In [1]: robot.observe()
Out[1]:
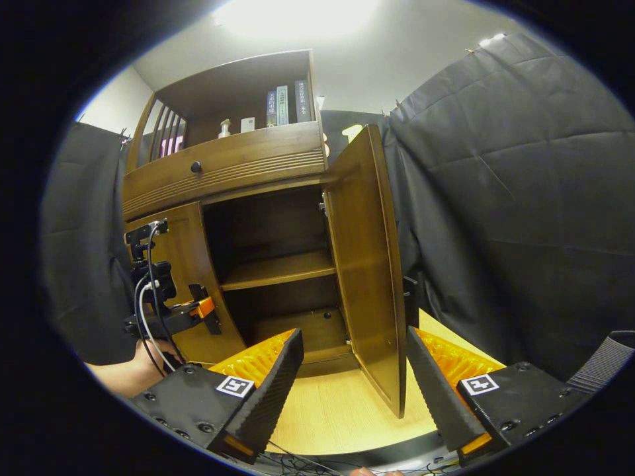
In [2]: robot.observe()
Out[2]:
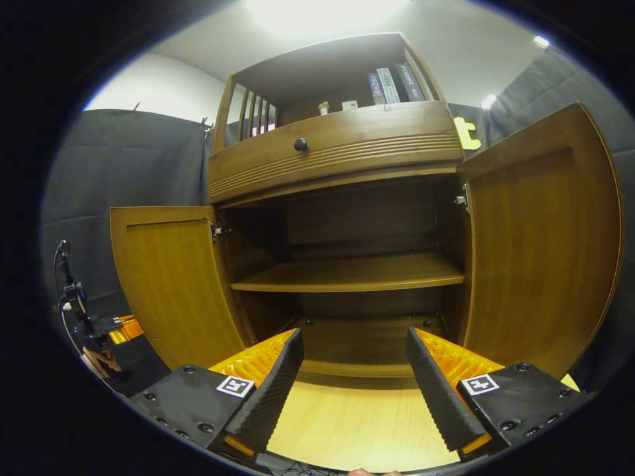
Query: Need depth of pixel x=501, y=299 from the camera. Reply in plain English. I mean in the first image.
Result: The camera sees pixel x=501, y=299 at a depth of 591 millimetres.
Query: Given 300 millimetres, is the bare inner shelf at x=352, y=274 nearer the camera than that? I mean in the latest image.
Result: no
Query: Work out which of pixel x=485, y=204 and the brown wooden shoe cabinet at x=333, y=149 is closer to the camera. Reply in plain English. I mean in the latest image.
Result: Comparing pixel x=485, y=204 and the brown wooden shoe cabinet at x=333, y=149, the smaller distance from the camera belongs to pixel x=485, y=204.
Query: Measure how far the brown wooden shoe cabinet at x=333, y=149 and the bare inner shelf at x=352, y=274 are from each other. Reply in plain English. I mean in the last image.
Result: Going straight from the brown wooden shoe cabinet at x=333, y=149 to the bare inner shelf at x=352, y=274 covers 321 millimetres.
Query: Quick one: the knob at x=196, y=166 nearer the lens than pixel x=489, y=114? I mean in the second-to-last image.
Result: yes
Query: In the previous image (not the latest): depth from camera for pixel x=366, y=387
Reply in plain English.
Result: The distance between the lens and pixel x=366, y=387 is 432 millimetres.
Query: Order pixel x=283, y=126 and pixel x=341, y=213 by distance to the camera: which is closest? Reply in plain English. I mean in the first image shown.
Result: Comparing pixel x=283, y=126 and pixel x=341, y=213, the smaller distance from the camera belongs to pixel x=341, y=213.
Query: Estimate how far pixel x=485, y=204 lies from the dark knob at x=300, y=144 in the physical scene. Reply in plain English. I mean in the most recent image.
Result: The 3D distance between the dark knob at x=300, y=144 and pixel x=485, y=204 comes to 330 millimetres.
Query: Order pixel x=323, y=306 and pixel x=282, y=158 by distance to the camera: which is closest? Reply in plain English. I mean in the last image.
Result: Between pixel x=323, y=306 and pixel x=282, y=158, the lens is nearest to pixel x=282, y=158.
